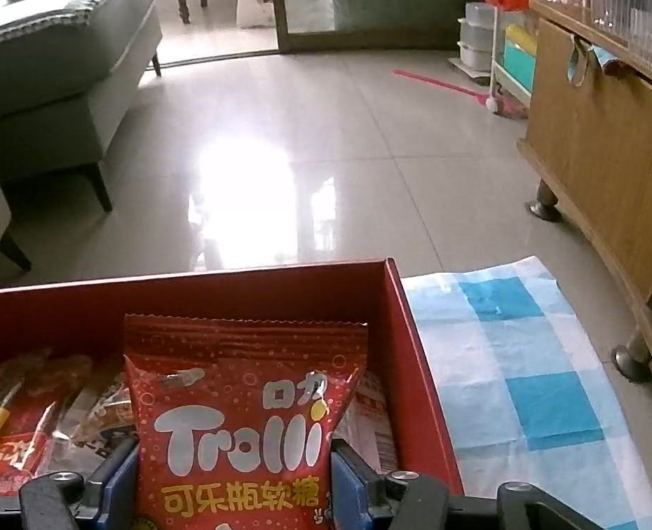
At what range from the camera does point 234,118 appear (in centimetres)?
129.6

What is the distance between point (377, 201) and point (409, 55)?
38.53 inches

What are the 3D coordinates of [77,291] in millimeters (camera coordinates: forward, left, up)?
(284, 146, -13)

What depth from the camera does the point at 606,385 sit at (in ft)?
0.996

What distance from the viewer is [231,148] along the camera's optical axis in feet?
3.796

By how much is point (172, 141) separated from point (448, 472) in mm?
1170

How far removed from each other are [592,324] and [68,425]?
0.717 meters

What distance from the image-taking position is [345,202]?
0.971 m

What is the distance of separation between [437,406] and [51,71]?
811 mm

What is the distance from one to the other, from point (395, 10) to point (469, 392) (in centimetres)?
175.0

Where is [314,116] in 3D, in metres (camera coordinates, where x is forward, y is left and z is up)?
(1.286, 0.021, 0.374)

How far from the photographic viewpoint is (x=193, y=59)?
176.4 cm

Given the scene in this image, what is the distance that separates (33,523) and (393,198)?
0.945 m

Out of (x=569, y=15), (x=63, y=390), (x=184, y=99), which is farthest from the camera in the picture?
(x=184, y=99)

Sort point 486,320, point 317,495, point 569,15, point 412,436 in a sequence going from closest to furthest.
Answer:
point 317,495 → point 412,436 → point 486,320 → point 569,15

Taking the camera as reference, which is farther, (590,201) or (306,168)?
(306,168)

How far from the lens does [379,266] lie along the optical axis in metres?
0.298

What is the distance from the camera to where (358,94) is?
140.5 centimetres

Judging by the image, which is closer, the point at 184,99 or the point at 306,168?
the point at 306,168

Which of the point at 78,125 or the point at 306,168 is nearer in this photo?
the point at 78,125

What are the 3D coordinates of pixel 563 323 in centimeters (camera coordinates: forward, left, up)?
(35.0, -17.3, -3.7)

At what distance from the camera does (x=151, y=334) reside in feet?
0.470

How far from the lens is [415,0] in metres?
1.707
